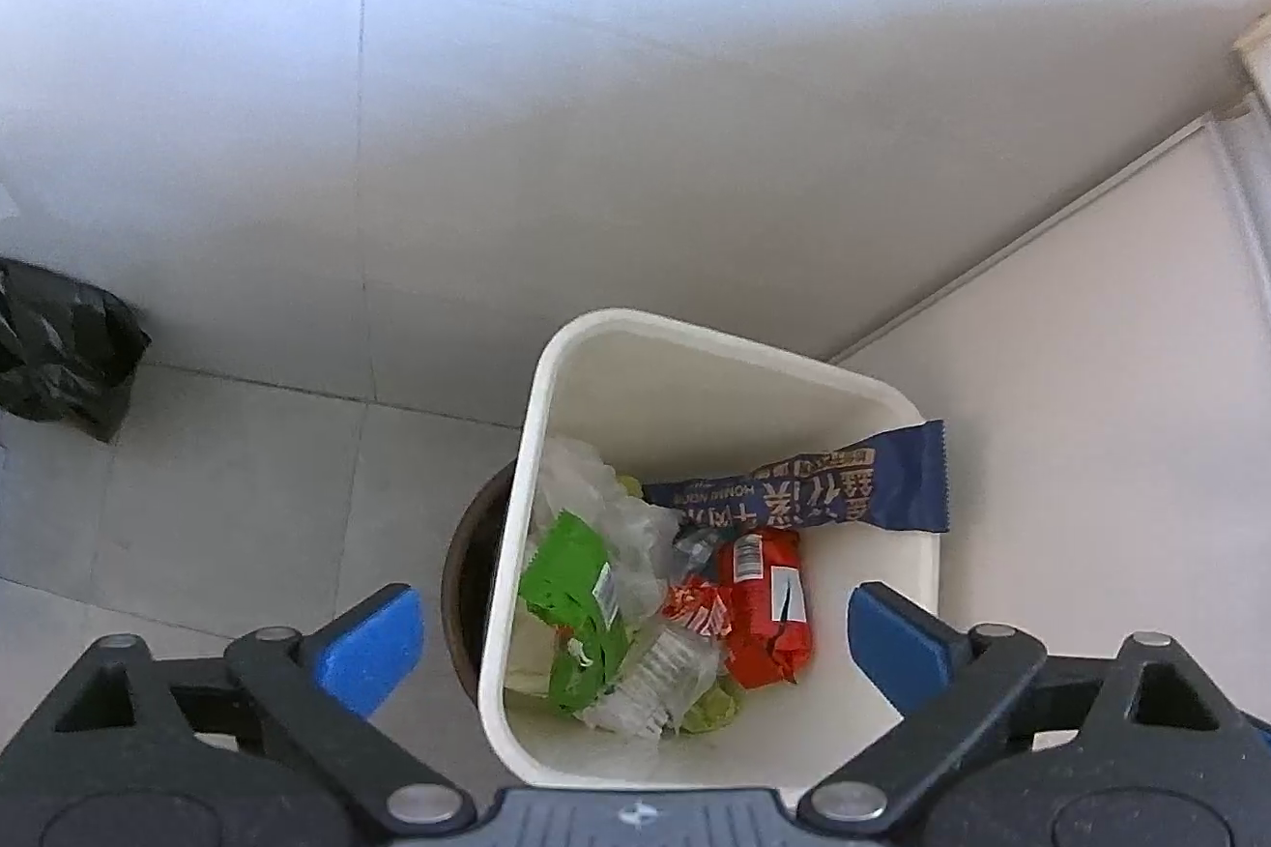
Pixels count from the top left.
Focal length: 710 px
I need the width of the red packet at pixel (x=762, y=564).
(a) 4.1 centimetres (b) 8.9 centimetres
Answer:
a
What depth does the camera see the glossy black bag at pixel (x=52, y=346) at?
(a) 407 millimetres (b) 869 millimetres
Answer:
a
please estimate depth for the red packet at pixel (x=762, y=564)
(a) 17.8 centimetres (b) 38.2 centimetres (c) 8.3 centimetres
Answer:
b
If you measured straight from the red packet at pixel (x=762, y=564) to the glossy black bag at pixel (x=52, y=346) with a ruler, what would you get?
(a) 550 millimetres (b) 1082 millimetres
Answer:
a
